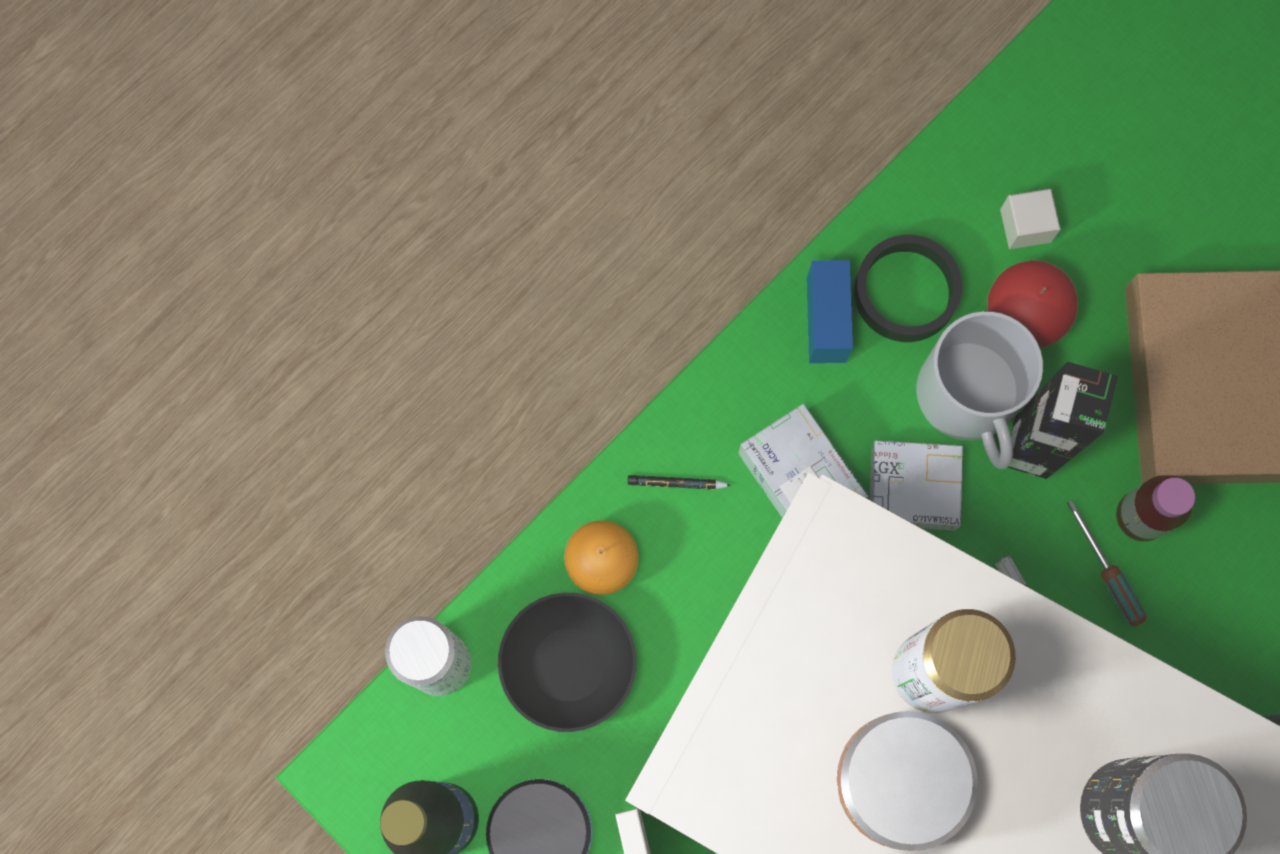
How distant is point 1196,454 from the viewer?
1.391 m

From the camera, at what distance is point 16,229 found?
7.544ft

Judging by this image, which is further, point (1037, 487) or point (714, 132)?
point (714, 132)

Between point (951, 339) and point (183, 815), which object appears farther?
point (183, 815)

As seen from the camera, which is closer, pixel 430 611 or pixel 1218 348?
pixel 1218 348

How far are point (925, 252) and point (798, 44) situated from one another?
0.970 metres

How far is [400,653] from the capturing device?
126.7 centimetres

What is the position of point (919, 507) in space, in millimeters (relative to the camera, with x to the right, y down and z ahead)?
(236, 68, 1399)

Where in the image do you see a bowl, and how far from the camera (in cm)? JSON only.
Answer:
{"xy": [567, 662], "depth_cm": 139.4}

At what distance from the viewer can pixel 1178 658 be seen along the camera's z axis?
1396 mm

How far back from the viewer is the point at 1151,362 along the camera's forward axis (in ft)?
4.622

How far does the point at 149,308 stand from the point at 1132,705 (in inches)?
62.73

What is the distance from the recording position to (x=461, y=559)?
219.4 centimetres

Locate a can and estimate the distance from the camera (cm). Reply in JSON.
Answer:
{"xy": [428, 656], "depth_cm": 126.6}

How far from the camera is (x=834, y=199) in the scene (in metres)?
2.303

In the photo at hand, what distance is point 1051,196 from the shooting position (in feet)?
4.748

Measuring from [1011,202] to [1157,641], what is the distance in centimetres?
39.6

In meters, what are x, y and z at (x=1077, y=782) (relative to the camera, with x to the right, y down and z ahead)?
(0.280, 0.227, 1.062)

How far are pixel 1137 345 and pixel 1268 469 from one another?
0.150 meters
